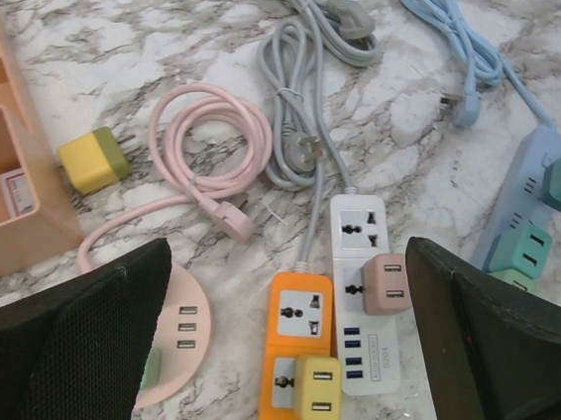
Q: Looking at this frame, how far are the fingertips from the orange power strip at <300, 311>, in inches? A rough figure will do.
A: 8 in
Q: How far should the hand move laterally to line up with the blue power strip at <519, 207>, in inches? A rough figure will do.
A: Right by 8 in
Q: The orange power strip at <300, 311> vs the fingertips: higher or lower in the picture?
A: Lower
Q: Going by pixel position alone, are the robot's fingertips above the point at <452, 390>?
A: Yes
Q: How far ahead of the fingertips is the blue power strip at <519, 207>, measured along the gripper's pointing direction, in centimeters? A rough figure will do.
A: 16 cm
